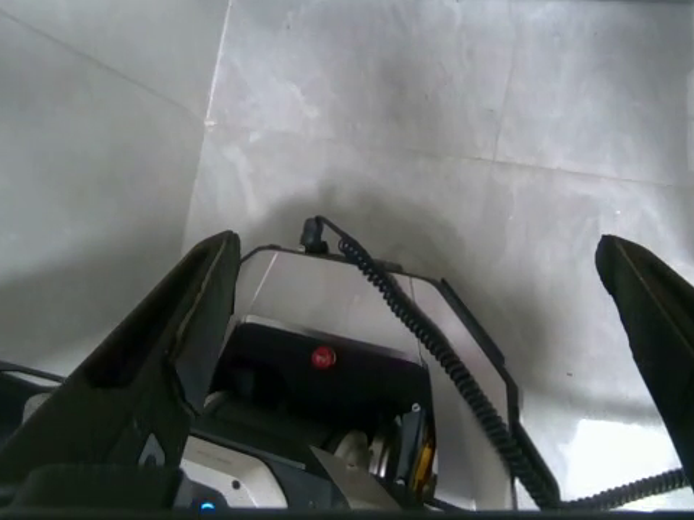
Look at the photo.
(1) Tell me which of pixel <540, 361> and pixel <336, 189> is more distant from the lens. Answer in a sentence.
Solution: Of the pair pixel <540, 361> and pixel <336, 189>, the one farther out is pixel <336, 189>.
(2) Tell me which of pixel <286, 328> and pixel <498, 198> is more distant from the lens. Answer in a sentence.
Solution: Of the pair pixel <286, 328> and pixel <498, 198>, the one farther out is pixel <498, 198>.
(3) Please tell me the depth of pixel <635, 217> as seen from the camera. Give it in centimetres. Roughly is fine. Answer in a sentence.
Solution: The distance from the camera to pixel <635, 217> is 65cm.
(4) how far away is pixel <38, 142> from the camera in this shot
Give it in centimetres. Roughly is fine. Answer in a sentence.
Solution: Along the camera's viewing axis, pixel <38, 142> is 67cm out.
(5) What is the depth value of pixel <553, 344> (centimetres)? Roughly is fine. Answer in a sentence.
Solution: The picture puts pixel <553, 344> at a depth of 68cm.
(6) How far is pixel <498, 198> located from pixel <38, 142> (centimetres)? Roughly is fine. Answer in a sentence.
Solution: The straight-line distance between pixel <498, 198> and pixel <38, 142> is 66cm.
